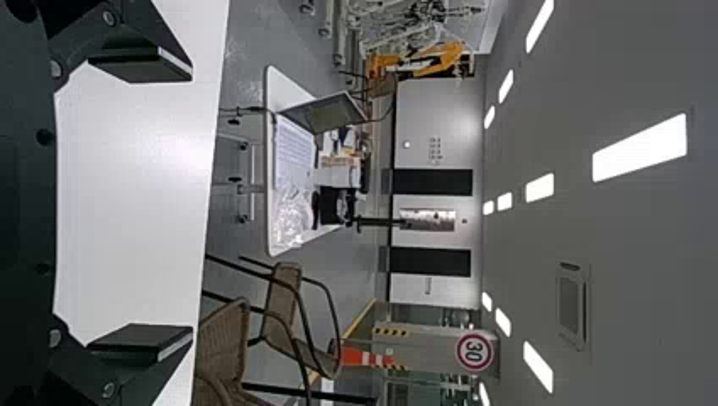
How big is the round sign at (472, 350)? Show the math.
Real span ≈ 48.4 cm
Edges: (460, 338), (489, 367)
Apparent span = √((489 − 460)² + (367 − 338)²) = 41 px
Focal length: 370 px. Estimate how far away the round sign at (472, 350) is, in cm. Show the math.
Distance from the camera = focal length × real span / apparent span = 370 × 48.4 / 41 = 436.8 cm
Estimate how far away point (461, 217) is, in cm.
1015.5
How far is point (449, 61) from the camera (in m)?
6.101
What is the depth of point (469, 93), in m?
10.346
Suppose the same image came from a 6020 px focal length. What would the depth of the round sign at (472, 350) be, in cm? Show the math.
Distance from the camera = focal length × real span / apparent span = 6020 × 48.4 / 41 = 7106.5 cm
